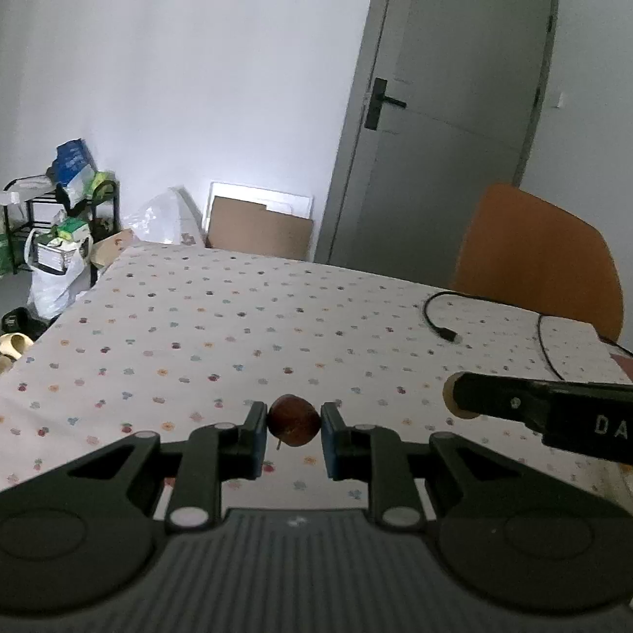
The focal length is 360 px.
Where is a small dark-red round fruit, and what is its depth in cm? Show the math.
Location: (294, 426)
Endpoints: (273, 403), (312, 438)
Size in the image = sqrt((312 - 273)^2 + (438 - 403)^2) = 52 px
Real size ≈ 2.2 cm
Depth = focal length * real size / size in the image = 360 * 2.2 / 52 = 15.2 cm
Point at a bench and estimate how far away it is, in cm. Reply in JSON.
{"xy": [212, 331], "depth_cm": 30.3}
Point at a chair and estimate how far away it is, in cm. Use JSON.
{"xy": [538, 258], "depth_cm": 63.3}
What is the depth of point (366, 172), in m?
1.490
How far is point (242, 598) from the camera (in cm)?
4.0
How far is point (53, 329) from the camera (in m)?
0.260
